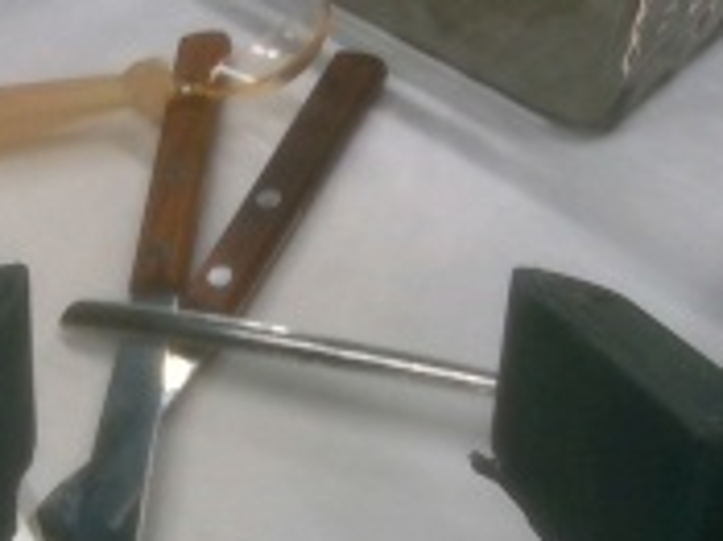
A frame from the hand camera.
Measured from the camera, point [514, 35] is 0.242 m away.
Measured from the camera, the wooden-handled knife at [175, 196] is 0.228 m away.
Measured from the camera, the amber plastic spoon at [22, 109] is 0.245 m away.
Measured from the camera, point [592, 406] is 0.088 m away.
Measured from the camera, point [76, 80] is 0.247 m away.
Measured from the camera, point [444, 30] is 0.260 m away.
